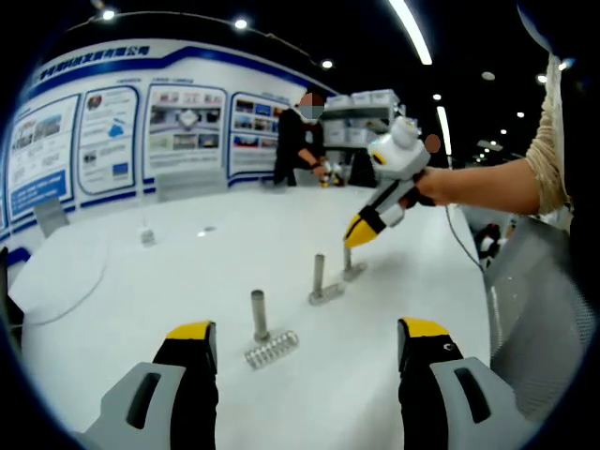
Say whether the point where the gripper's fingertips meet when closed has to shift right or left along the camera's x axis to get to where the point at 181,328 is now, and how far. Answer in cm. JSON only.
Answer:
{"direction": "left", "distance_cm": 7.2}

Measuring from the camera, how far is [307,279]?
28.8 cm

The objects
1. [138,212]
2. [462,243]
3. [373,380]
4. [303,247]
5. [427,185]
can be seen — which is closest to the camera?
[373,380]

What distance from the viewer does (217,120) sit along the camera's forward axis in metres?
1.837

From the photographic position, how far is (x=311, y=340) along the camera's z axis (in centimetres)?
17.9

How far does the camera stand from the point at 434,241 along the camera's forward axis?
1.545ft

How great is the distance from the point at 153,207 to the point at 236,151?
1656mm

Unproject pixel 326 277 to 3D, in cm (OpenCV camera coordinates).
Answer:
(3.5, 7.3, 29.7)

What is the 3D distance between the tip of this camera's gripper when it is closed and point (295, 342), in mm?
76

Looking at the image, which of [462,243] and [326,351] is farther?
[462,243]

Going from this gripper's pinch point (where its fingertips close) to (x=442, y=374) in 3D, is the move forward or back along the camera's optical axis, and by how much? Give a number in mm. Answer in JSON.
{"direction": "back", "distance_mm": 68}

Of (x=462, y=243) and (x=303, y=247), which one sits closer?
(x=303, y=247)

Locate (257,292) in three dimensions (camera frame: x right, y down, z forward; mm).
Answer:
(-40, 53, 162)

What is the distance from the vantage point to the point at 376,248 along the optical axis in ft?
1.344

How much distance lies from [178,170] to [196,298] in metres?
2.001

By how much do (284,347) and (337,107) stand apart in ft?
8.623

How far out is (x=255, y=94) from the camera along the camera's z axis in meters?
2.039

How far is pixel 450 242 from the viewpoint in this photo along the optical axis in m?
0.464

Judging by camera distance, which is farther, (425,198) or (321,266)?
(425,198)

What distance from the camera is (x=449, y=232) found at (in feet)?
1.808

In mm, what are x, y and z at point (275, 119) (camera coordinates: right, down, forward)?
(-382, -1485, 2368)

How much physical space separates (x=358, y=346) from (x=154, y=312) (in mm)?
240

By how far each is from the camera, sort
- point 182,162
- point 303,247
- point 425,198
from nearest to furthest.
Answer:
1. point 425,198
2. point 303,247
3. point 182,162

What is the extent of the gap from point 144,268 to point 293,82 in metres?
3.076

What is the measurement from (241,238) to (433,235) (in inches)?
21.24

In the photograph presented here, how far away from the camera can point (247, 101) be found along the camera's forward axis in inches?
79.12

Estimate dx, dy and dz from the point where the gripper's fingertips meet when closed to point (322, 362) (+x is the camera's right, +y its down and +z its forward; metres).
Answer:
(0.013, 0.062, 0.037)
